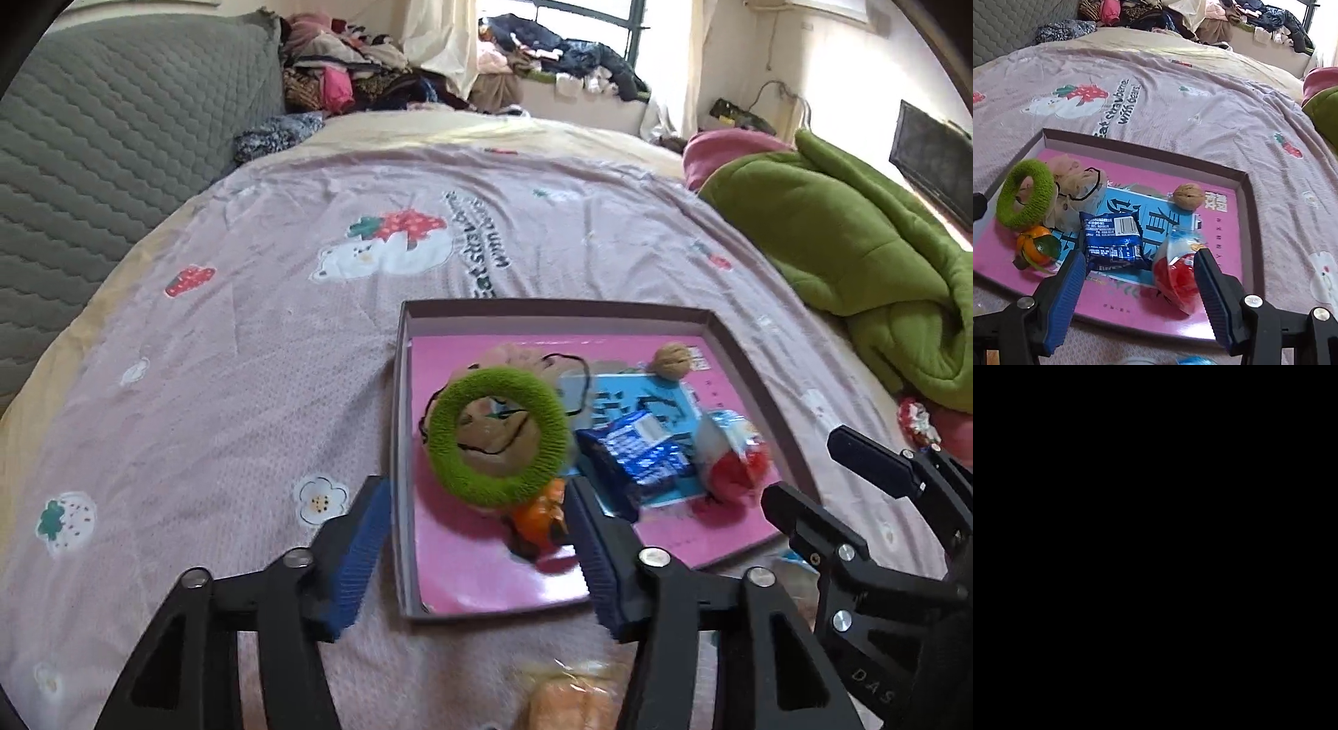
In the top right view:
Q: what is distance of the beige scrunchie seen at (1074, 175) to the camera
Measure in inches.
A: 10.0
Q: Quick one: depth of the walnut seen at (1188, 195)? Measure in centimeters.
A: 27.4
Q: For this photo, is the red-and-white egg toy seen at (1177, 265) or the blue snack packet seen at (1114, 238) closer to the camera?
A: red-and-white egg toy
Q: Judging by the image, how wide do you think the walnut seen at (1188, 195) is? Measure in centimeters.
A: 3.5
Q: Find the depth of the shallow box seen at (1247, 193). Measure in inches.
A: 11.6
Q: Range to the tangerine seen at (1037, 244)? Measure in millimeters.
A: 198
